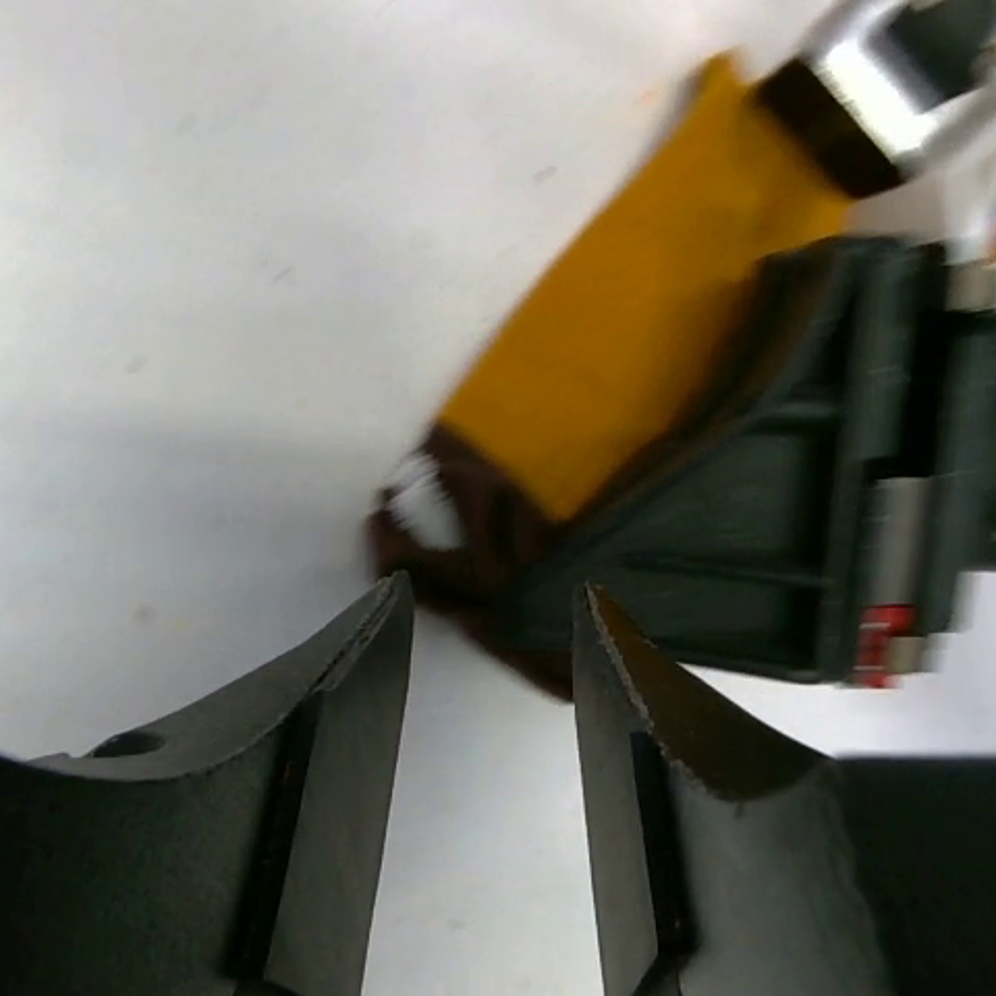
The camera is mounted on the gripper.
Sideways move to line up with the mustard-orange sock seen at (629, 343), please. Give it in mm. 34 millimetres right.
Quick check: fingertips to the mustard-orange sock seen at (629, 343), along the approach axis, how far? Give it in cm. 9.6 centimetres or so.
